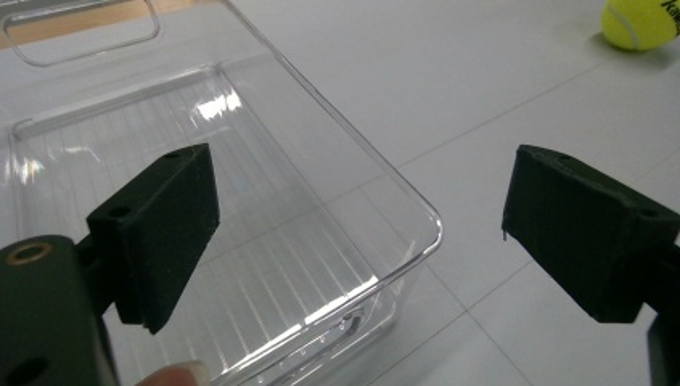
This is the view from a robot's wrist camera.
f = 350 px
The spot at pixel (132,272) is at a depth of 6.6 centimeters.
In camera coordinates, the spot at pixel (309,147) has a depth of 22.8 centimeters.
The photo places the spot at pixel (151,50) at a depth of 31.0 centimeters.
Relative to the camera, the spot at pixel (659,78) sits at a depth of 29.9 centimeters.
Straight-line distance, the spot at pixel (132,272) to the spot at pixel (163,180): 2.0 centimeters.
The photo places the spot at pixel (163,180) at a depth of 7.6 centimeters.
